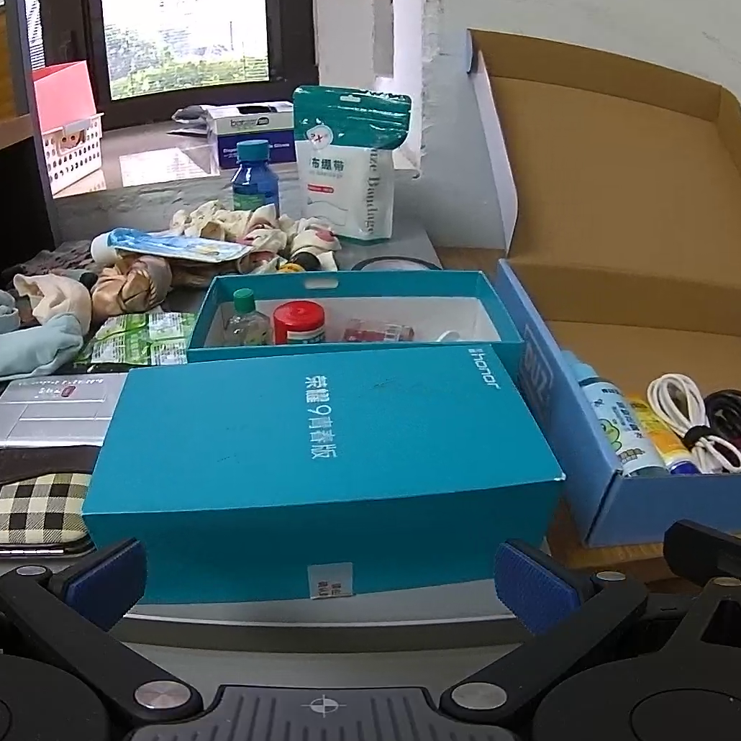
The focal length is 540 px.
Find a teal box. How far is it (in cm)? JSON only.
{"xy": [373, 469], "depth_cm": 17.5}
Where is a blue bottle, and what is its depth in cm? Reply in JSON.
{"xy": [254, 183], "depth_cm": 45.5}
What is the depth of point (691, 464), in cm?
24.2
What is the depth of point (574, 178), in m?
0.425
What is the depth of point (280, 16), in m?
1.133
